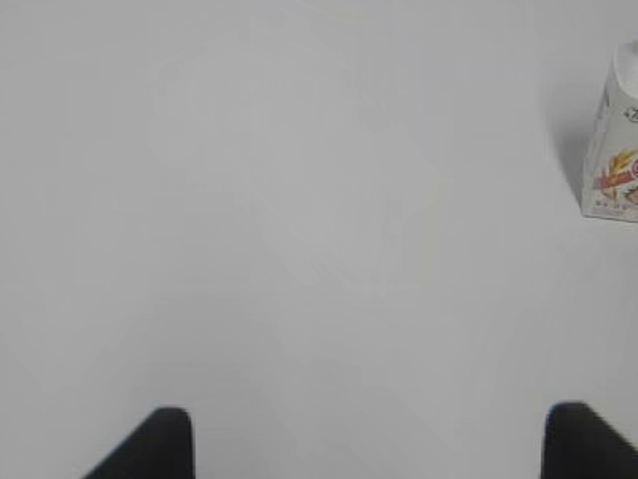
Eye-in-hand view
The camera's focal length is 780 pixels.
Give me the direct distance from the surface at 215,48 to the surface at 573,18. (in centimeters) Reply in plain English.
The vector from the surface at 215,48 to the surface at 573,18 has a length of 25 cm.
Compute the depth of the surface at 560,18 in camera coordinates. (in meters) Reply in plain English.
The distance between the lens and the surface at 560,18 is 0.54 m.
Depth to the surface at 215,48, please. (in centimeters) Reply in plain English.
In camera coordinates, the surface at 215,48 has a depth of 54 cm.
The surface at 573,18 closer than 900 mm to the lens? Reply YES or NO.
YES
